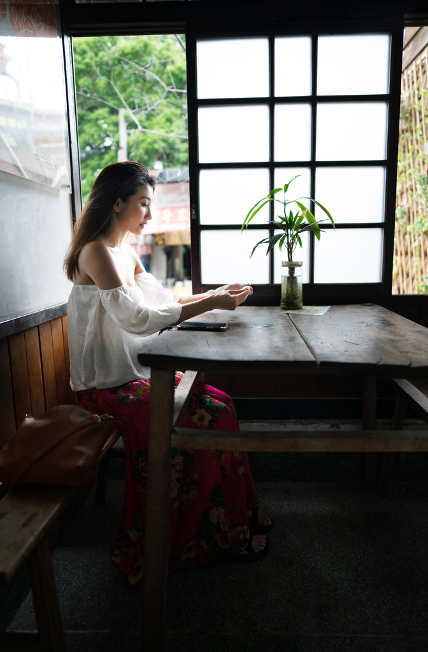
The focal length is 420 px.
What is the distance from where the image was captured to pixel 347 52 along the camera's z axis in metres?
2.07

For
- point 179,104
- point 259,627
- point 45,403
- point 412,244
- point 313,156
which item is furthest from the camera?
point 179,104

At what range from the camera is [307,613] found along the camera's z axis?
128cm

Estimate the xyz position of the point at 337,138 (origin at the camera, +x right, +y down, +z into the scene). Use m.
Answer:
(0.63, -0.95, 2.15)

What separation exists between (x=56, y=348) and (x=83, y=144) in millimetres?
8668

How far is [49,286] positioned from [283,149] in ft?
4.37

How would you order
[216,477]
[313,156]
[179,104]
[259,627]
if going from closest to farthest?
[259,627] < [216,477] < [313,156] < [179,104]

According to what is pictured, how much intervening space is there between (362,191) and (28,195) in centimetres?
159

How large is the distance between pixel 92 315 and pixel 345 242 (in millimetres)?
1364

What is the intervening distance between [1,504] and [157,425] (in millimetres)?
410

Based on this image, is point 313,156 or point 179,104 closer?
point 313,156

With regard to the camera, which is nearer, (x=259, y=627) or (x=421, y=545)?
(x=259, y=627)

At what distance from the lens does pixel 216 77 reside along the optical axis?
2113 millimetres

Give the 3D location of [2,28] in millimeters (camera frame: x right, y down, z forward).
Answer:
(-724, -1021, 1448)

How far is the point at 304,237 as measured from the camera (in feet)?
7.29

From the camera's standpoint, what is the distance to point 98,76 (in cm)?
841

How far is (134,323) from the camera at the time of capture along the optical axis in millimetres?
1511

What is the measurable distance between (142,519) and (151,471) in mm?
460

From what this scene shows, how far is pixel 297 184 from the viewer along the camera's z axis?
7.13 feet

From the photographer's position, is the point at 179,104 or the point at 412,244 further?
the point at 179,104

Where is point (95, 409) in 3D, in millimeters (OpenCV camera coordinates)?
(-443, 312, 1575)

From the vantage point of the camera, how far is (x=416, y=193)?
332cm

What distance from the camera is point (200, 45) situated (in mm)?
2086
